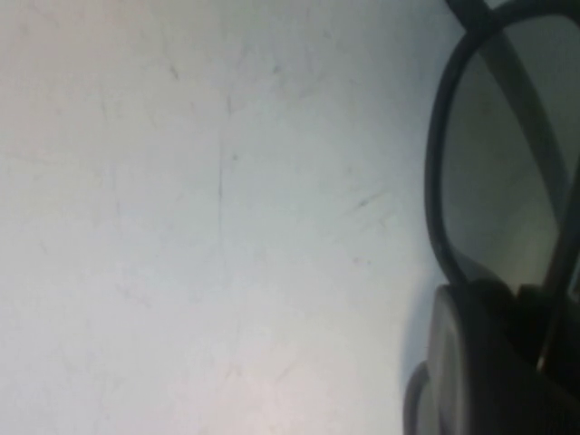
Along the camera's viewing axis, the surface at (503,158) is 0.13 m out.
Of the surface at (565,58) and the surface at (204,317), the more distant from the viewpoint is the surface at (204,317).
The z-distance from the camera to the surface at (245,412) is 0.16 m.
Measured from the camera, the surface at (42,181) is 0.14 m away.
Along the camera's viewing axis, the surface at (141,149) is 0.13 m out.
